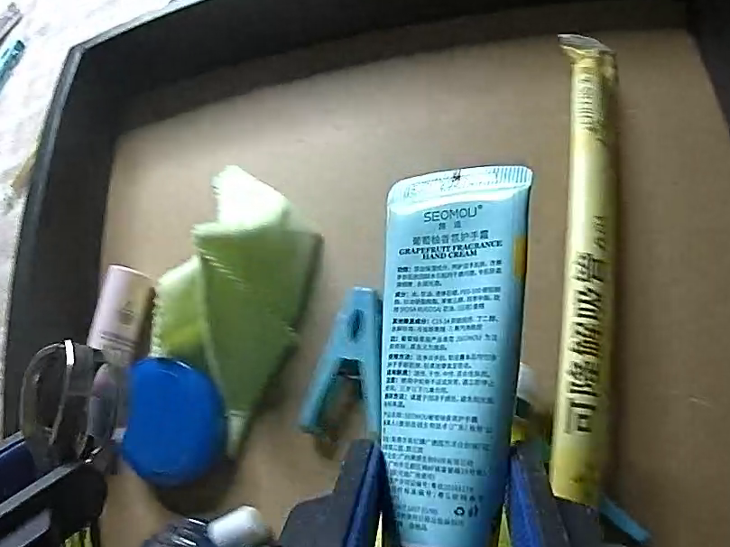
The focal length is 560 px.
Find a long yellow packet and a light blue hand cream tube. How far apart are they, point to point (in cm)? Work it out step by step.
Long yellow packet: pixel (583, 384), depth ≈ 17.1 cm
Light blue hand cream tube: pixel (457, 225), depth ≈ 12.4 cm
Offset in the image plane ≈ 5.9 cm
Depth offset = 17.1 - 12.4 = 4.7 cm
Total distance = sqrt(offset in the image plane^2 + depth offset^2) = sqrt(5.9^2 + 4.7^2) = 7.5 cm
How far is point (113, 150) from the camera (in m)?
0.246
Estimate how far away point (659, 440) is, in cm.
17.9
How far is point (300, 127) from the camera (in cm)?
23.2
